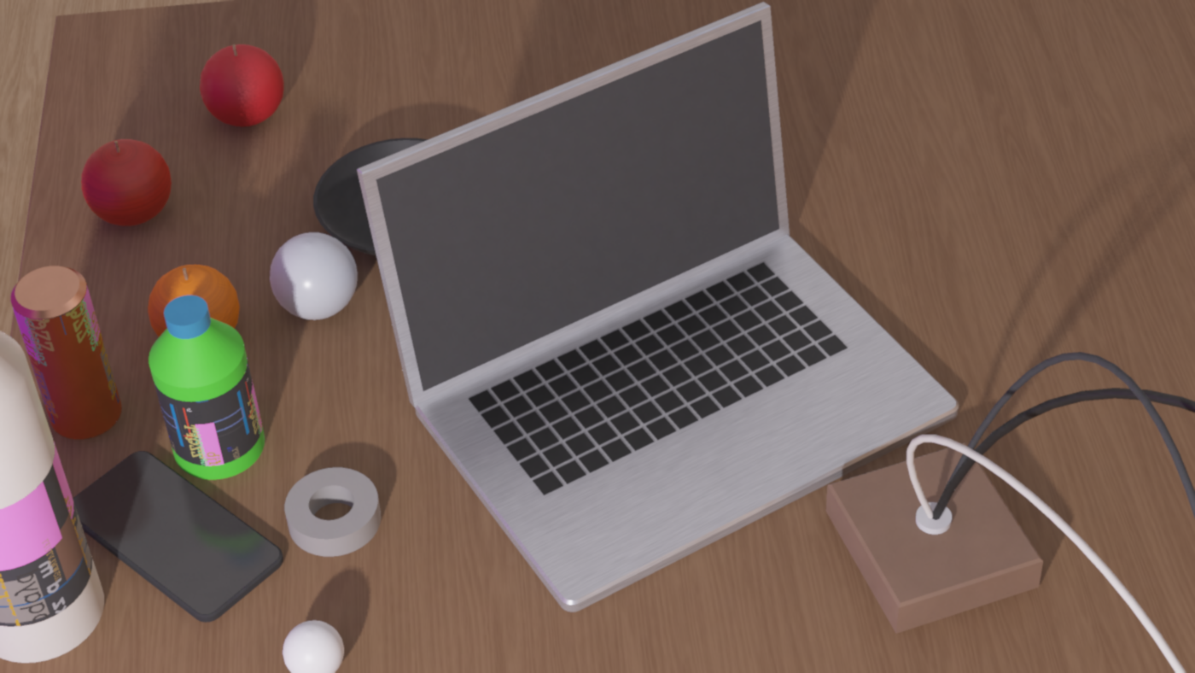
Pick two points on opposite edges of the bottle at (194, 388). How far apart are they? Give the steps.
True size ≈ 6.6 cm
Opposite edges: (157, 398), (250, 375)
Apparent size = √((250 − 157)² + (398 − 375)²) = 96 px
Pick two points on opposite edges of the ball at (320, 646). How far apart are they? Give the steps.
True size ≈ 3.9 cm
Opposite edges: (283, 646), (343, 646)
Apparent size = 343 − 283 = 60 px
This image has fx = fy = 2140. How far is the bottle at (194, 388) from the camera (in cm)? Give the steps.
Distance = focal length × true size / apparent size = 2140 × 6.6 / 96 = 147.1 cm
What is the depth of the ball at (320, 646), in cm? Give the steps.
Distance = focal length × true size / apparent size = 2140 × 3.9 / 60 = 139.1 cm
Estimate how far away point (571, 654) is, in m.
1.426
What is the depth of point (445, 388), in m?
1.583
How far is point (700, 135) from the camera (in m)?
1.591
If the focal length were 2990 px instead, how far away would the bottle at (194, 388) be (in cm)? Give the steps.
Distance = focal length × true size / apparent size = 2990 × 6.6 / 96 = 205.6 cm
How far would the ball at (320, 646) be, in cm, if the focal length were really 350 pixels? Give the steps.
Distance = focal length × true size / apparent size = 350 × 3.9 / 60 = 22.8 cm
